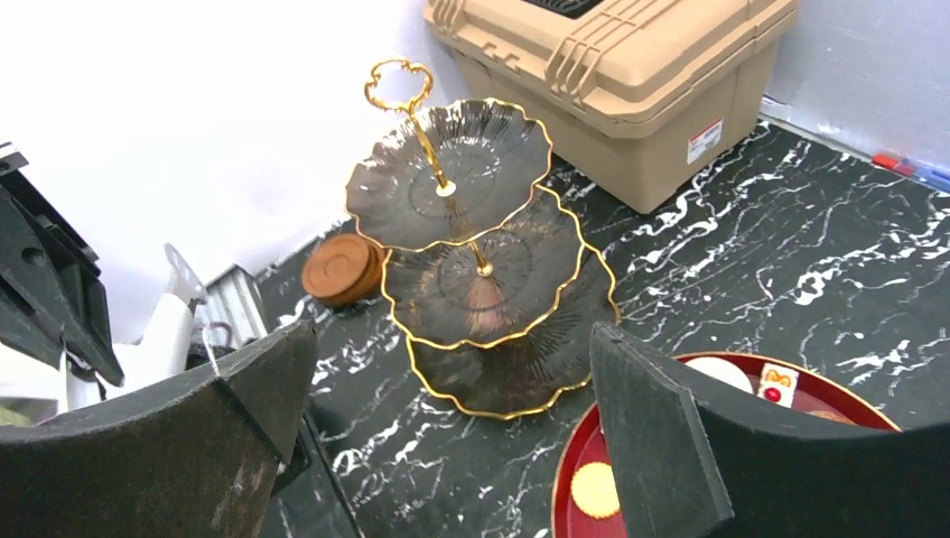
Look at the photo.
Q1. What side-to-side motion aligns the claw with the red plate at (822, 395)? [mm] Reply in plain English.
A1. Taken left-right from the claw, the red plate at (822, 395) is located 318 mm right.

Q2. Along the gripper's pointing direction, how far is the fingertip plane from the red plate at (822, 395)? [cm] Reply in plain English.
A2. The forward distance from the fingertips along the gripper's pointing direction to the red plate at (822, 395) is 10.6 cm.

